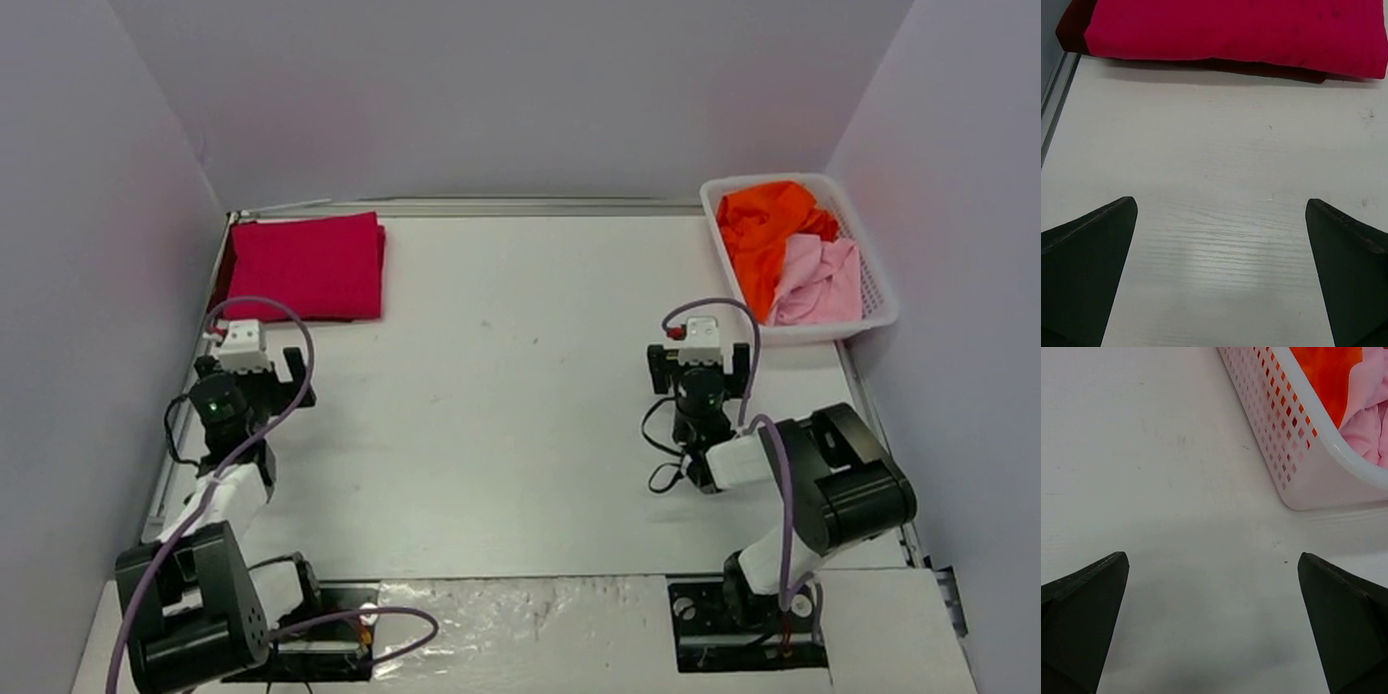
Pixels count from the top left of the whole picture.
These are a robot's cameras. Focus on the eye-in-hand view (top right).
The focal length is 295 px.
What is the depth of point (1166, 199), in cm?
24.5
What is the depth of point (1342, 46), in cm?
24.7
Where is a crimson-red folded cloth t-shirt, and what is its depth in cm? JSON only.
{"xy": [1234, 19], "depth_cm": 24.3}
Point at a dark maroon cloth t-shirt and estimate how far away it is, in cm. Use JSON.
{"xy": [1070, 27], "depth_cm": 27.1}
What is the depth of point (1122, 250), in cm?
13.5
